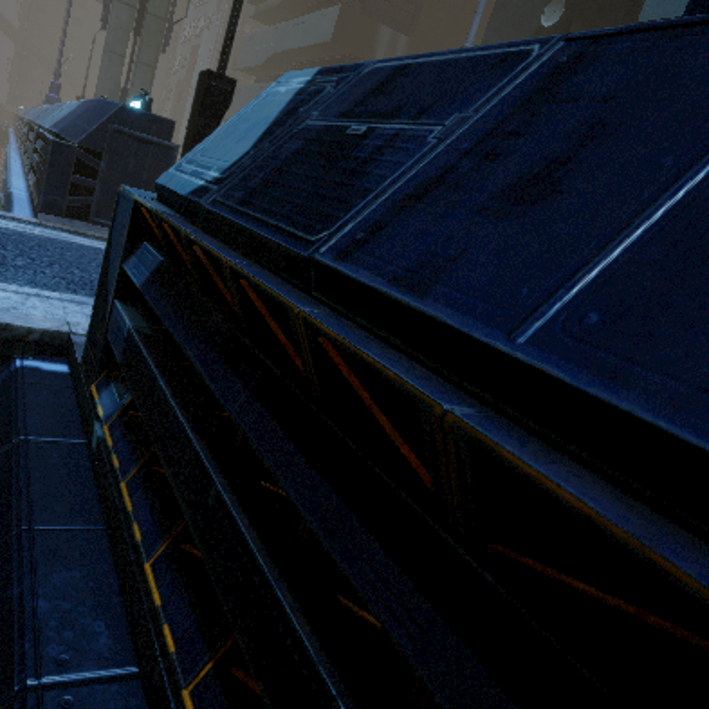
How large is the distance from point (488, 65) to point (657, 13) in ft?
38.3

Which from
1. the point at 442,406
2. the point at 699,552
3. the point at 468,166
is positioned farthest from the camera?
the point at 468,166

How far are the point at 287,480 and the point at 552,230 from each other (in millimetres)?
727

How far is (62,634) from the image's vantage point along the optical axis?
1819 millimetres

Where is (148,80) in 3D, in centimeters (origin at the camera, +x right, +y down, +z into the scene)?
(-847, -1125, 2235)

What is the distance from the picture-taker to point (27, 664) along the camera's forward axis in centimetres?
167

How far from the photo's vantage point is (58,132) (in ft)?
28.5

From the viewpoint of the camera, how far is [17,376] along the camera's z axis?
342 cm

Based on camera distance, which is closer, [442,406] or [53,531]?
[442,406]

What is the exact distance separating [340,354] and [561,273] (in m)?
0.50

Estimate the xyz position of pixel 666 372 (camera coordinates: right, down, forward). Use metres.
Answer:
(0.38, 0.02, 0.79)

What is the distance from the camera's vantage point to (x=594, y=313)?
0.91 m

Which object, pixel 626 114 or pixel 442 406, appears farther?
pixel 626 114

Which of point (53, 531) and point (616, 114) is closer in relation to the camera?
point (616, 114)

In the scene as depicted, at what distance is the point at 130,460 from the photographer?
7.71 ft

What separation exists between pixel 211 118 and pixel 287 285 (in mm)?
9740

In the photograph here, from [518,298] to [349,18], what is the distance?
2798 centimetres

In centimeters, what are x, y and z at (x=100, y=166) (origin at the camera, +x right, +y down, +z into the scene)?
(-416, -306, 881)

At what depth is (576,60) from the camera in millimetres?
1487

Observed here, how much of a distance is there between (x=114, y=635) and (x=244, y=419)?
1038mm

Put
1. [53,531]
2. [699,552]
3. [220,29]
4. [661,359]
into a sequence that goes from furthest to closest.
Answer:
1. [220,29]
2. [53,531]
3. [661,359]
4. [699,552]

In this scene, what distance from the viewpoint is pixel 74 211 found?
29.3 feet

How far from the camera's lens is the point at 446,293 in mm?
1099
